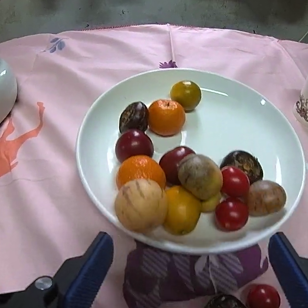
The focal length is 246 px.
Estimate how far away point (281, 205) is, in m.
0.220
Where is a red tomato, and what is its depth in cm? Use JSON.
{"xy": [263, 300], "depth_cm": 18.2}
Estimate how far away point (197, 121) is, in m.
0.312
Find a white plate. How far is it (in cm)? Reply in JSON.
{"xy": [253, 108], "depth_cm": 32.3}
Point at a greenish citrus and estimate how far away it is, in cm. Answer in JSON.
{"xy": [186, 95], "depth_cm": 29.5}
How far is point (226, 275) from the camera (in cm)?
21.3
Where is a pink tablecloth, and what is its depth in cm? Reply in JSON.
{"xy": [39, 203], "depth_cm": 21.6}
